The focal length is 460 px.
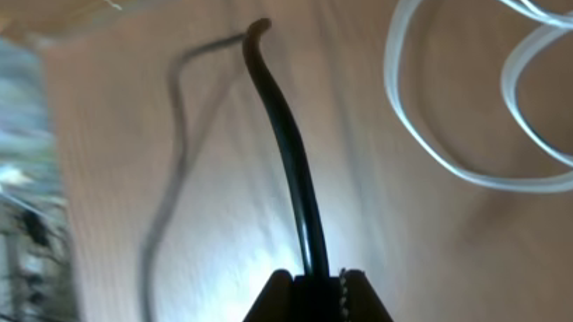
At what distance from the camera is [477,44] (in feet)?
0.935

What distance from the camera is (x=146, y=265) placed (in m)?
0.380

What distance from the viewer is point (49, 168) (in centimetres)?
113.2

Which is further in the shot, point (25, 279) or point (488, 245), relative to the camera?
point (25, 279)

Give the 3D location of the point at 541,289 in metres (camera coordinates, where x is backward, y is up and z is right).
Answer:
(-0.273, -0.079, 0.158)

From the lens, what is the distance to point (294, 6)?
0.331 meters

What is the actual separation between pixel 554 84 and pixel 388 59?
106 millimetres

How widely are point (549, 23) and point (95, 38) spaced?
0.352m

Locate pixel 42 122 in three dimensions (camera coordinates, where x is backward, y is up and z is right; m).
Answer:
(-0.743, 0.062, -0.383)

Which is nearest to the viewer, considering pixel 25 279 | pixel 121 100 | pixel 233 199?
pixel 233 199

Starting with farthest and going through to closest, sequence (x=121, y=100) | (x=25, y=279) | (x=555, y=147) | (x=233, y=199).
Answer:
(x=25, y=279)
(x=121, y=100)
(x=233, y=199)
(x=555, y=147)

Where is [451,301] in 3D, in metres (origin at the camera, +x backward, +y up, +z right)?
(-0.293, -0.091, 0.108)

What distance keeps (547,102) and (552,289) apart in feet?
0.378

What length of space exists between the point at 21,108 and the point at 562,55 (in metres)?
0.654

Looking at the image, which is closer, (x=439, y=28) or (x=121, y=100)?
(x=439, y=28)

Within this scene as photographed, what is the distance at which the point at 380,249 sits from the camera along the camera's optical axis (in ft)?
1.016

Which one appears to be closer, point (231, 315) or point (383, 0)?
point (383, 0)

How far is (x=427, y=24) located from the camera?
11.66 inches

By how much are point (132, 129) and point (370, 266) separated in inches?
8.66

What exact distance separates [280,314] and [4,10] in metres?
0.386

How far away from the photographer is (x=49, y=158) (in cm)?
102.5

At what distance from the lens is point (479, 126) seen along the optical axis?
285 millimetres

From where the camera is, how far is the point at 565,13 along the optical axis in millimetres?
266
